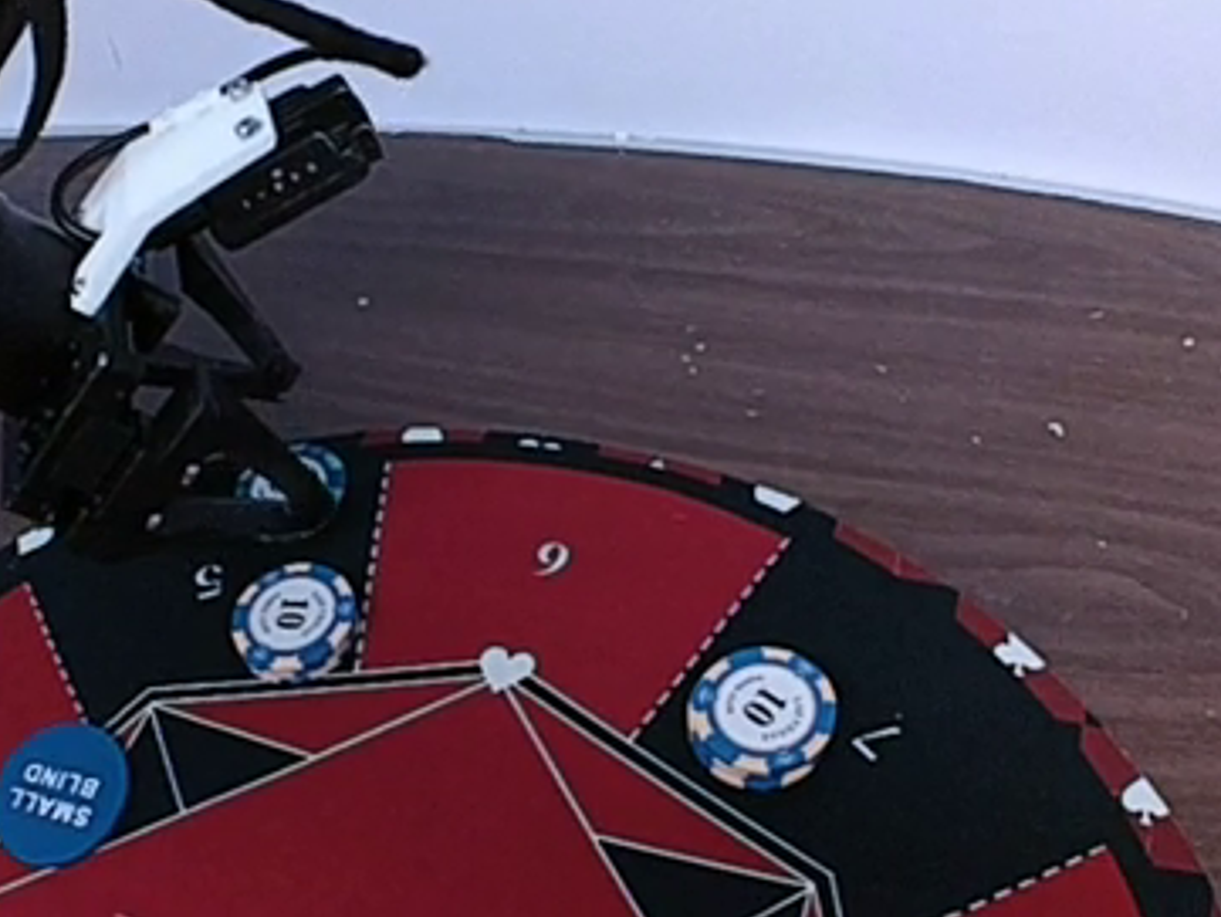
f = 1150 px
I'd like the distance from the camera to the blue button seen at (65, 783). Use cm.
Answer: The camera is 30.9 cm from the blue button seen at (65, 783).
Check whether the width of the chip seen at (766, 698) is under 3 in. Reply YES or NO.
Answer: YES
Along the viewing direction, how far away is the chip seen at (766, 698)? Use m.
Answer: The chip seen at (766, 698) sits about 0.315 m away.
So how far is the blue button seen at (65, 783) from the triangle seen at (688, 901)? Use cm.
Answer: I get 18.7 cm.
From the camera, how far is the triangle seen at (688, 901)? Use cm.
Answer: Roughly 28.6 cm.
